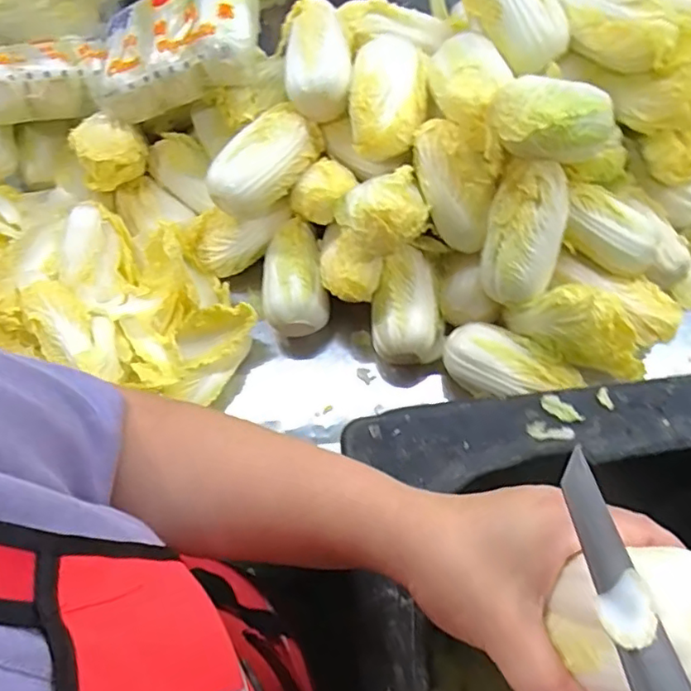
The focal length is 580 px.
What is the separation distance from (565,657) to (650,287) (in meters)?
0.441

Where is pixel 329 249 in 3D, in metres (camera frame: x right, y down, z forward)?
(-0.017, -0.102, 0.621)

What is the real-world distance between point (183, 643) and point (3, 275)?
50.6 cm

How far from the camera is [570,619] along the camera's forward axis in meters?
0.239

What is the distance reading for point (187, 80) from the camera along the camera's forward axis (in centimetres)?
61.0

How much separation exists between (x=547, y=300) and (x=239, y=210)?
333 mm

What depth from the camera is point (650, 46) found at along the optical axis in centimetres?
53.7

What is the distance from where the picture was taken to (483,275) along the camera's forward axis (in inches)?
22.64

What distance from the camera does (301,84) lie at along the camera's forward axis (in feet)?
1.970

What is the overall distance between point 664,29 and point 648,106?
0.075m

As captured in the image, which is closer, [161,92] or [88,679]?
[88,679]

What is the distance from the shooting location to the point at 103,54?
2.169ft

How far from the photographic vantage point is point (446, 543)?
10.39 inches

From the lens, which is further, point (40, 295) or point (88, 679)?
point (40, 295)

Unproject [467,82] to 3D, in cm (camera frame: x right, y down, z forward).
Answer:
(12.1, -25.9, 57.0)

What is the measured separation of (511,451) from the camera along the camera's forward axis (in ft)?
1.292

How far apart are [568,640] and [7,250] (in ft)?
2.029

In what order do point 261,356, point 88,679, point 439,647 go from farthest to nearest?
point 439,647 → point 261,356 → point 88,679

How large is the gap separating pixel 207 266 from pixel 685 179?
52.5 cm

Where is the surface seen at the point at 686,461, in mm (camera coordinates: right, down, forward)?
(235, 80, 399)

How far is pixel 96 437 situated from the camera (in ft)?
1.010

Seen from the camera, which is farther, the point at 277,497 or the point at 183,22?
the point at 183,22

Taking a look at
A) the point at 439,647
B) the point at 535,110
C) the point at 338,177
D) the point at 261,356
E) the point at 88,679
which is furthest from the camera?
the point at 439,647
